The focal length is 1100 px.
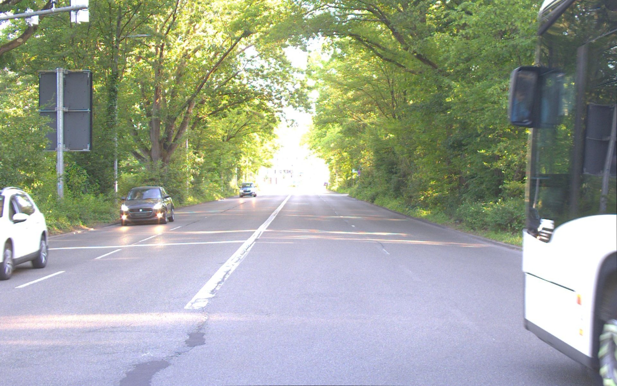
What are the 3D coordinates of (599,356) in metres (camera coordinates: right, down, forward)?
(1.81, 1.03, 6.81)

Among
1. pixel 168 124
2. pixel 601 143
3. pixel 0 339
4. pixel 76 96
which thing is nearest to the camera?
pixel 601 143

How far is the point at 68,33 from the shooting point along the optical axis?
4816 cm

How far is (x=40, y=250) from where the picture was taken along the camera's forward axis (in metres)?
19.8

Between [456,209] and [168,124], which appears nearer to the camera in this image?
[456,209]

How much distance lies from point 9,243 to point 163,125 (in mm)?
49408

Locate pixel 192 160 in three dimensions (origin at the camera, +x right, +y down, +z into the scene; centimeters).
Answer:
(-732, -182, 7073)

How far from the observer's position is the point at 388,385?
8092 millimetres

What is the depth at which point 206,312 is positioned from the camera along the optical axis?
12.6 m

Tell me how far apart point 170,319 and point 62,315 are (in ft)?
5.28

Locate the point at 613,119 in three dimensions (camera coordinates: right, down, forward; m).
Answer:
(1.87, -0.42, 6.72)

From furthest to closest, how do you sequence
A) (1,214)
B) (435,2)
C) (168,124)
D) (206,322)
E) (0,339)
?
(168,124) > (435,2) > (1,214) > (206,322) > (0,339)

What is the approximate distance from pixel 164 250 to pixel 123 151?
82.9 feet

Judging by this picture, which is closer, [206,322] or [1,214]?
[206,322]

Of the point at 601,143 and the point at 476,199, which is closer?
the point at 601,143

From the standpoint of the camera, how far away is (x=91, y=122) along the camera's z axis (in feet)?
137

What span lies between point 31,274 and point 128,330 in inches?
329

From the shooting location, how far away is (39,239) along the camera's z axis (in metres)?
19.8

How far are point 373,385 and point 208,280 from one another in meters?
8.46

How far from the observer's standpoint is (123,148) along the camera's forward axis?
48633 mm

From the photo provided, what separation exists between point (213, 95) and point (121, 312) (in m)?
66.9

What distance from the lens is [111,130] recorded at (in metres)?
51.1

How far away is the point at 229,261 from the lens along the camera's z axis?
20.3 metres
